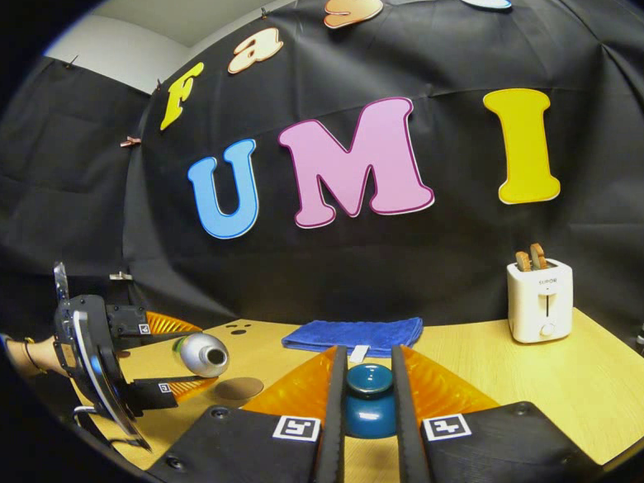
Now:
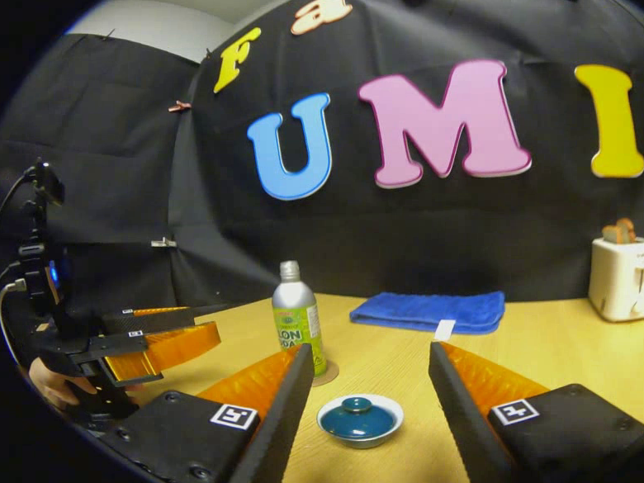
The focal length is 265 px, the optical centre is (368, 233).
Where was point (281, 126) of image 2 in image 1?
[216, 170]
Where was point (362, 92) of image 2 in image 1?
[282, 138]
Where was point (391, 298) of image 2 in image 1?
[321, 325]
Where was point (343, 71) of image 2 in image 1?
[268, 114]
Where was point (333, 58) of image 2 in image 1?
[261, 100]
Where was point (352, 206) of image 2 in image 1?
[280, 243]
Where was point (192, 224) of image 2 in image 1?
[145, 258]
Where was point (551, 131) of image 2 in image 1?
[455, 165]
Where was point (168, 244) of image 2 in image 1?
[125, 278]
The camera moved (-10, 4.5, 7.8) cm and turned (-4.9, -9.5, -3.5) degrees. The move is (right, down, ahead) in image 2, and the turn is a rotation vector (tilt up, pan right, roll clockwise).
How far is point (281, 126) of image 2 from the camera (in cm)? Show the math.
Same point in image 1: (216, 170)
Lens distortion: too large to triangulate
Depth by eye ≈ 79.9 cm
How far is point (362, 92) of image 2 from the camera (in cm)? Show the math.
Same point in image 1: (282, 138)
Lens distortion: too large to triangulate
Depth by eye ≈ 65.5 cm
